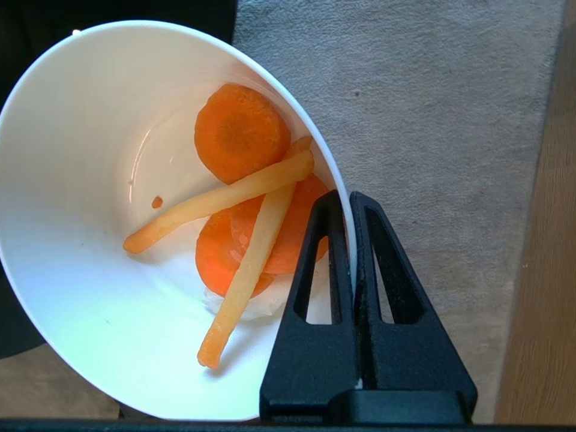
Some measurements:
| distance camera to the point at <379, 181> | 746 mm. |
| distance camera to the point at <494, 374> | 873 mm. |
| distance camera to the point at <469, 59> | 640 mm. |
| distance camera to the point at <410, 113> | 689 mm. |
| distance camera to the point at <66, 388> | 1104 mm. |
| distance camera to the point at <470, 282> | 794 mm. |
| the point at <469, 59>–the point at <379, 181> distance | 266 mm. |
